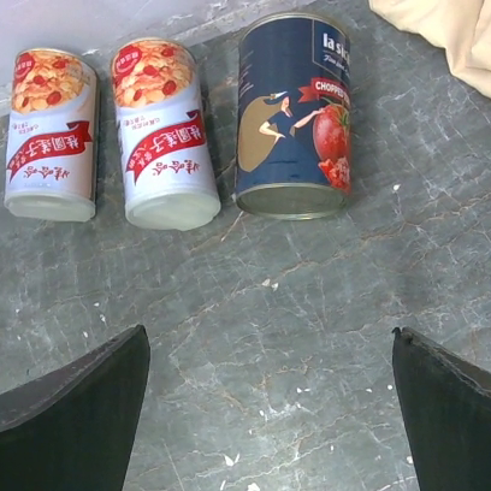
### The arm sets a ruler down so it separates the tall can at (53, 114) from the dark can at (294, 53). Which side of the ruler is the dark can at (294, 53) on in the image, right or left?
right

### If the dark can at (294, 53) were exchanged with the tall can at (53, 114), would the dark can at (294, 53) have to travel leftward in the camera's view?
yes

